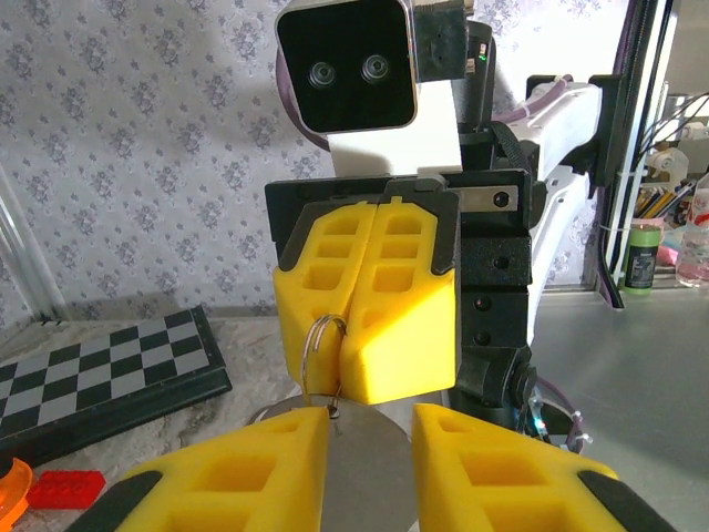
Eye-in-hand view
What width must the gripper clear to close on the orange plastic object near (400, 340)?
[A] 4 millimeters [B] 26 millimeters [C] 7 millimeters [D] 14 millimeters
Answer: B
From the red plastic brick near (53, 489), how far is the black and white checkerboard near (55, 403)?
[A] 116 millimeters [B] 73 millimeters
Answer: A
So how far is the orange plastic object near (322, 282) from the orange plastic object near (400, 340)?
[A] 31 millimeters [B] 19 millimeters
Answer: A
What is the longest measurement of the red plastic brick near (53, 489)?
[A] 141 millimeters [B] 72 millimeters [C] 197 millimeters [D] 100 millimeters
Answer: B
